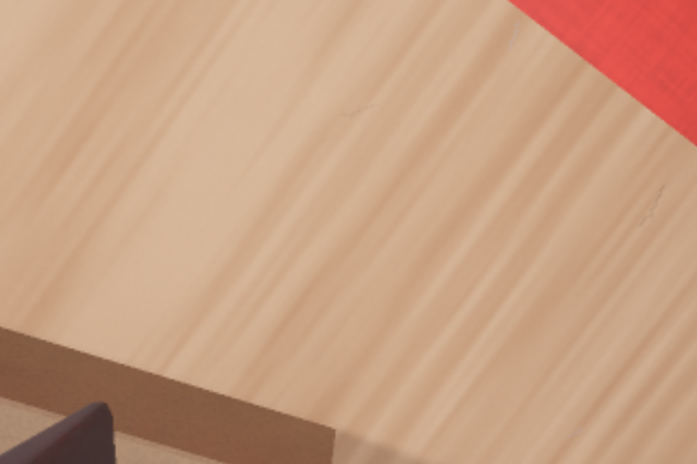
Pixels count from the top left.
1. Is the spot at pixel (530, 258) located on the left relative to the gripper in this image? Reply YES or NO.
NO.
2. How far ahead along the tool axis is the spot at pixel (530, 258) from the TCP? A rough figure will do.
Approx. 3 inches.
